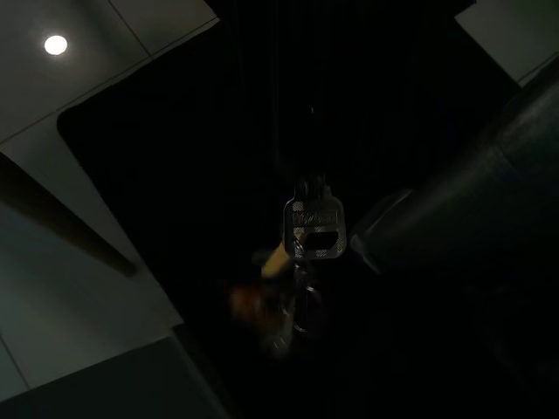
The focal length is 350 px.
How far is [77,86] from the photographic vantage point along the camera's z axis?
843 mm

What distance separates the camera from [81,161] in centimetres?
77.6

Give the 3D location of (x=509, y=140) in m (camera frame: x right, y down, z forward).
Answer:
(0.164, -0.054, 0.244)

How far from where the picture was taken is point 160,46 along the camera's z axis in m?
0.870

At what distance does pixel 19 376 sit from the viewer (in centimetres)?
70.1

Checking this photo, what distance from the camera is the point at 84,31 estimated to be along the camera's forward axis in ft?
2.877

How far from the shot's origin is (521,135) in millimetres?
234

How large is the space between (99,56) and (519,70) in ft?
3.618

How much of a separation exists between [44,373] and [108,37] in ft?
2.605

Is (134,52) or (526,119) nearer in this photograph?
(526,119)

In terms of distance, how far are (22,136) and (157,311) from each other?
536 mm

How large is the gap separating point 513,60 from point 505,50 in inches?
1.45

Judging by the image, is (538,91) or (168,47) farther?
(168,47)

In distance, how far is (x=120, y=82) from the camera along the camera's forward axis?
0.824 meters

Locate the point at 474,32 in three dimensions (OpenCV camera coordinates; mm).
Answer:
(540, -507, 945)

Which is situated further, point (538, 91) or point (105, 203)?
point (105, 203)

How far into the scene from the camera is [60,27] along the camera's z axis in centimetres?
87.6

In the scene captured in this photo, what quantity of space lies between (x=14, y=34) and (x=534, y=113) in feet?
3.730

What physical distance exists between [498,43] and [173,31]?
34.58 inches

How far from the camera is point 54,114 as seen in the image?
83.1 cm

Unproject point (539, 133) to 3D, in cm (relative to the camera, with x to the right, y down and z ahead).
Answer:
(16.8, -5.3, 22.1)
